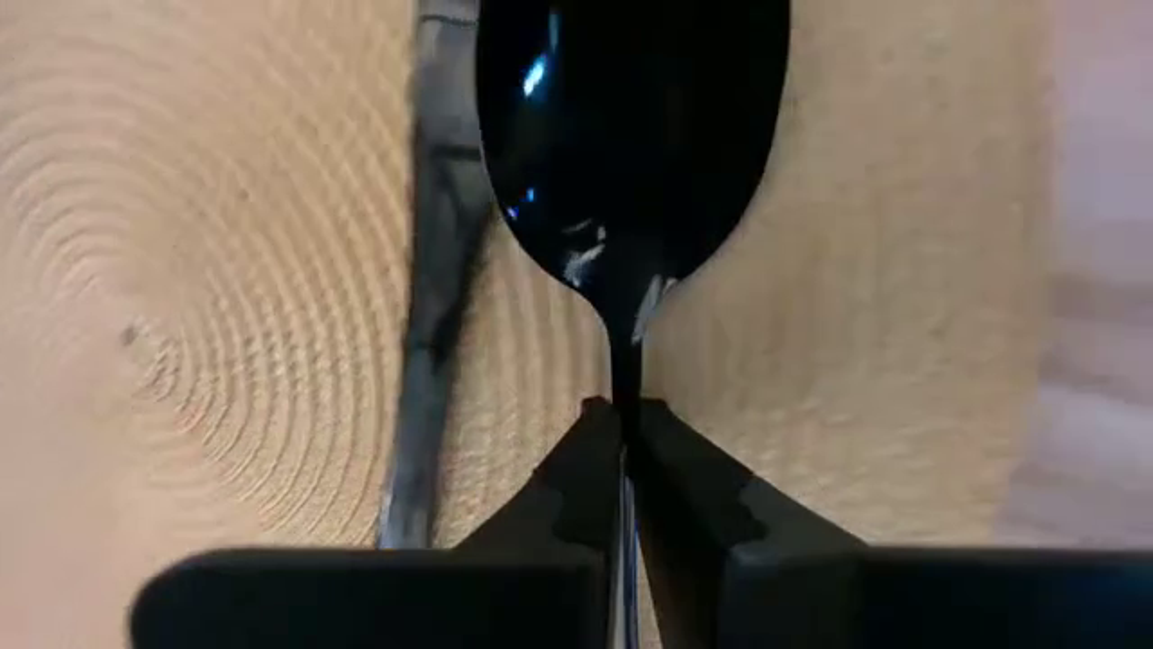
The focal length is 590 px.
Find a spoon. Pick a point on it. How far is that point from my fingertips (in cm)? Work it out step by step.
Where the fingertips would meet: pixel (628, 426), depth ≈ 10.9 cm
Spoon: pixel (631, 145), depth ≈ 9.2 cm
Forward = object depth - fingertip depth = 9.2 - 10.9 = -1.7 cm
Right of the fingertips ≈ -0.1 cm
Down from the fingertips ≈ -4.7 cm
Distance = sqrt(forward^2 + right^2 + down^2) = sqrt((-1.7)^2 + (-0.1)^2 + (-4.7)^2) = 5.0 cm
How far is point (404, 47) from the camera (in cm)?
10.0
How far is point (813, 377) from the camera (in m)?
0.10
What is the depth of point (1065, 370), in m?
0.09
